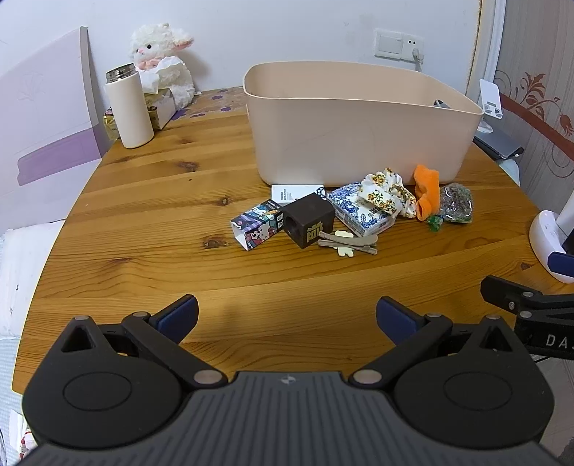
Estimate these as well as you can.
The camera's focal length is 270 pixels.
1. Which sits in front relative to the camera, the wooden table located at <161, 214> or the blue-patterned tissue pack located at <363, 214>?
blue-patterned tissue pack
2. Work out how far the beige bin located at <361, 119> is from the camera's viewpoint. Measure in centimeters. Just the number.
23.9
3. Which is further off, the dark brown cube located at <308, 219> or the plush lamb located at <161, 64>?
plush lamb
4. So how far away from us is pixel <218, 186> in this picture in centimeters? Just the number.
32.9
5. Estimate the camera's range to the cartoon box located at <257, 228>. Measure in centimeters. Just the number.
24.9
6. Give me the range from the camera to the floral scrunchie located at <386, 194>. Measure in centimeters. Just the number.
24.1
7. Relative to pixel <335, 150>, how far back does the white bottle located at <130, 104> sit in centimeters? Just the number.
10.0
